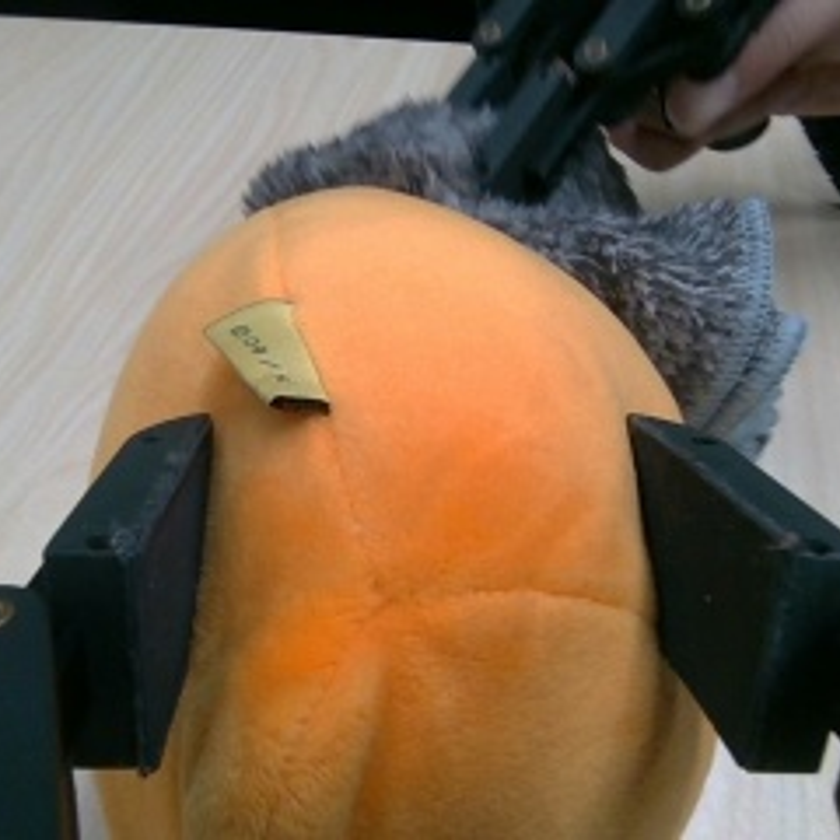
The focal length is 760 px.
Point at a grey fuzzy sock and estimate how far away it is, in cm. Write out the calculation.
Location: (677, 267)
Edges: (351, 131), (798, 348)
Size in the image = √((798 − 351)² + (348 − 131)²) = 497 px
Real size ≈ 10.4 cm
Depth = focal length × real size ÷ size in the image = 760 × 10.4 ÷ 497 = 15.9 cm
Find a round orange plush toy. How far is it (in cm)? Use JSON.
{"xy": [435, 691], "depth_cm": 7.9}
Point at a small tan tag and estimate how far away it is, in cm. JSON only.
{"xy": [260, 341], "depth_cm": 9.1}
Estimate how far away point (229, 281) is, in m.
0.102
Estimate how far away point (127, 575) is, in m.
0.067
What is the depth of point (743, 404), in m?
0.151
